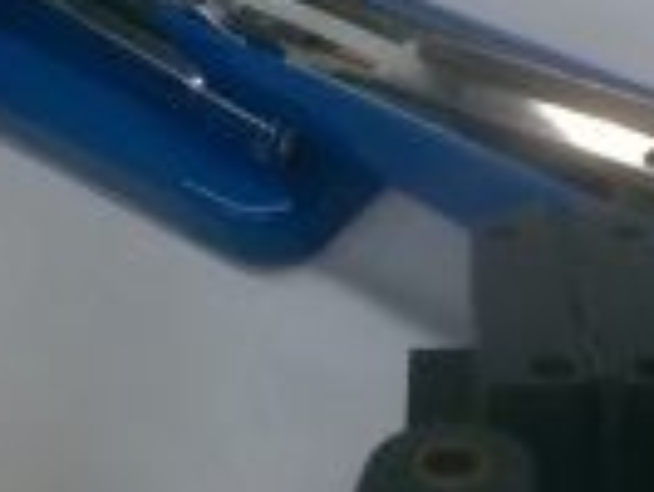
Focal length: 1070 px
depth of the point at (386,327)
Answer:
6.3 inches.
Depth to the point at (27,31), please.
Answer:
7.9 inches.
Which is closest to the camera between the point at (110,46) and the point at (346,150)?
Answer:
The point at (346,150).
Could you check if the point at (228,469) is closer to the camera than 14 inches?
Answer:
Yes.
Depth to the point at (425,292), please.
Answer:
6.4 inches.
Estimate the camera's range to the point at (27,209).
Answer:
7.4 inches.
